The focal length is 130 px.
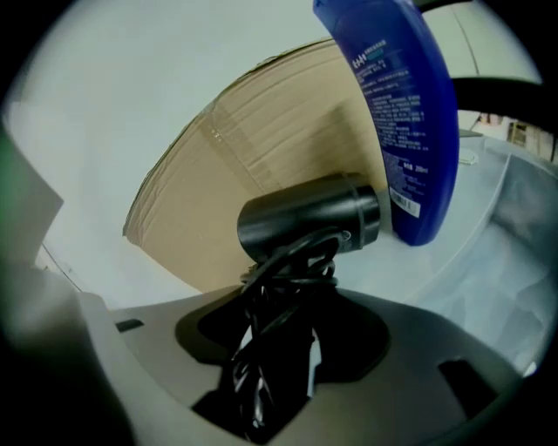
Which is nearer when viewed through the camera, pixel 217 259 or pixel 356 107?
pixel 356 107

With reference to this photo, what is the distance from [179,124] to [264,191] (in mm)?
145

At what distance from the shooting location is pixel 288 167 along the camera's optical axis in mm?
142

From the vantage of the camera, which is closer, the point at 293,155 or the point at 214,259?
the point at 293,155

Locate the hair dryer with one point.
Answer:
(309, 219)

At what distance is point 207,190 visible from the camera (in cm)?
15.3

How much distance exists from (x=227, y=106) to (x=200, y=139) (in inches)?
1.86

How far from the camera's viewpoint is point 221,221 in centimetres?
17.5

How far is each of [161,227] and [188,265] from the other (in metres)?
0.09

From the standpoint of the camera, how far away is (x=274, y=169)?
142 mm

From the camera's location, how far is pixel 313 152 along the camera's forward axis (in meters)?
0.13

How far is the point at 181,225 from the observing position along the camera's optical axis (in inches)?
7.05

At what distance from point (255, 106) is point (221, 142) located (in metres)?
0.05

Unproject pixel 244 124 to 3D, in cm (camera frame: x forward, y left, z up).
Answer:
(11.7, 3.6, 10.1)

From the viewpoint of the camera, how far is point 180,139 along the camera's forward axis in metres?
0.12

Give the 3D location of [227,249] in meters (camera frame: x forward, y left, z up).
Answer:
(0.201, 0.084, -0.047)

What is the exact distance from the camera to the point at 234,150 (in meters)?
0.13

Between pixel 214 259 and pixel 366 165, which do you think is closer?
pixel 366 165
